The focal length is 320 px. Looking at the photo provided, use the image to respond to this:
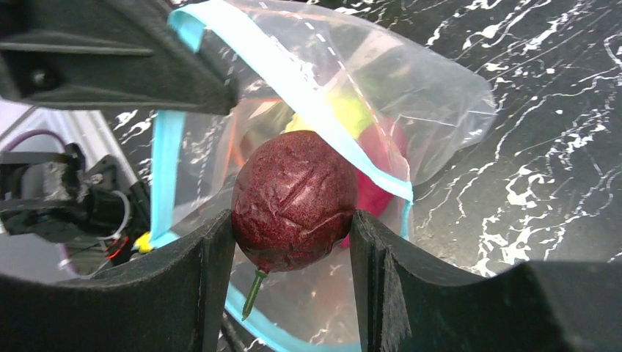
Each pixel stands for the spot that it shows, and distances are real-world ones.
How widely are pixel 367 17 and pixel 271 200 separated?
381 millimetres

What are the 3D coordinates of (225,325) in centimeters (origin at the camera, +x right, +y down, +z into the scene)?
(-9.7, 16.4, 35.6)

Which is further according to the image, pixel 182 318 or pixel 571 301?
pixel 182 318

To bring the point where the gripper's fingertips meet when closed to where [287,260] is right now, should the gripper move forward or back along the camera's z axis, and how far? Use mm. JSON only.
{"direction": "back", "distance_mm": 22}

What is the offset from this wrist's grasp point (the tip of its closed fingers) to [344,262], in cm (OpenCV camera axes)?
(4.3, 7.1, 18.9)

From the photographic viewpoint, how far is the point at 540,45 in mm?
346

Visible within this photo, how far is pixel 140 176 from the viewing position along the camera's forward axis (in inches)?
17.66

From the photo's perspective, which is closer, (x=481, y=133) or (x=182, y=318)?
(x=182, y=318)

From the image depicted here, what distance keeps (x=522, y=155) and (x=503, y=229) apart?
0.260 ft

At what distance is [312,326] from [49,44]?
1.016ft

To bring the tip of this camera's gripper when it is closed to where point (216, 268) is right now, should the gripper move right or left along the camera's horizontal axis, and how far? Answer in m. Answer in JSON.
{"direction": "left", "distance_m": 0.025}

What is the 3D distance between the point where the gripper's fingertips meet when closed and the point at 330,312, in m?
0.22

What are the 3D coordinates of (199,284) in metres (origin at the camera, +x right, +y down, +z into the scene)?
(-0.033, 0.031, 0.092)

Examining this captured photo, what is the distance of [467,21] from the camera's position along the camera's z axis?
1.240 ft

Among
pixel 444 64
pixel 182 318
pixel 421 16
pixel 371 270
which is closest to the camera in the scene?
pixel 182 318

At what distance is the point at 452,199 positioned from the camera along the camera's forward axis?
1.069ft

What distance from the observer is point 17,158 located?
0.31 m

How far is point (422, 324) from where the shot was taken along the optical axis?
2.39 inches

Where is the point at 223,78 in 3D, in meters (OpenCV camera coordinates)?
(-0.036, -0.041, 0.130)

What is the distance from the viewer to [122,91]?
0.13m

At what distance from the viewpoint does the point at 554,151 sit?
1.027ft

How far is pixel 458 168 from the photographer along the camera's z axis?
13.12 inches

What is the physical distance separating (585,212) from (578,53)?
0.17m

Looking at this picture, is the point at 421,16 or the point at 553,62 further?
the point at 421,16

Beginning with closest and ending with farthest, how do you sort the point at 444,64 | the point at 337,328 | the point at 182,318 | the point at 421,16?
the point at 182,318, the point at 337,328, the point at 444,64, the point at 421,16

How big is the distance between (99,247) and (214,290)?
0.41 metres
